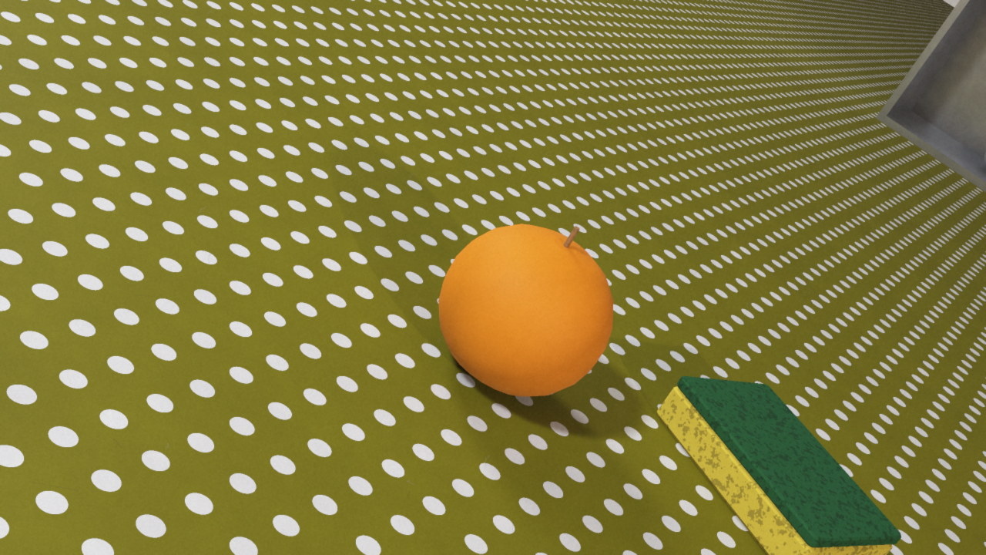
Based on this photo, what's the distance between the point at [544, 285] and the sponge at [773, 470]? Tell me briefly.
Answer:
Best guess: 0.149 m.
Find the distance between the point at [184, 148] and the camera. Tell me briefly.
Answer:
Roughly 0.597 m.
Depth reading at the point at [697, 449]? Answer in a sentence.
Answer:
That's 0.587 m.
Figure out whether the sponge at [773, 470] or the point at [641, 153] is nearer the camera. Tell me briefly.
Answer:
Going with the sponge at [773, 470].
